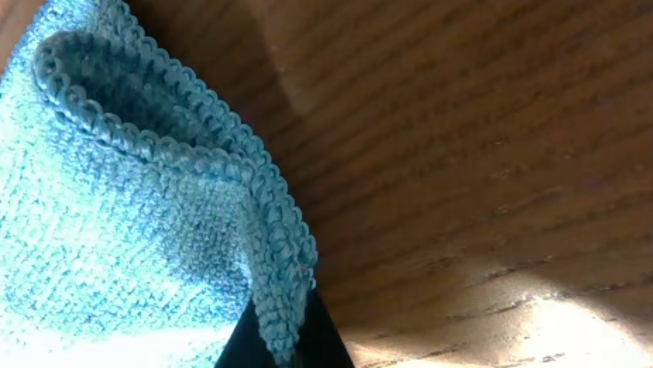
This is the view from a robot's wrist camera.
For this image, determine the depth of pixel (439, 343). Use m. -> The depth of pixel (439, 343) is 0.088 meters.
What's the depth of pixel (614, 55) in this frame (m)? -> Looking through the camera, pixel (614, 55) is about 0.060 meters away.
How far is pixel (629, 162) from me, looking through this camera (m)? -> The picture puts pixel (629, 162) at a depth of 0.065 meters.
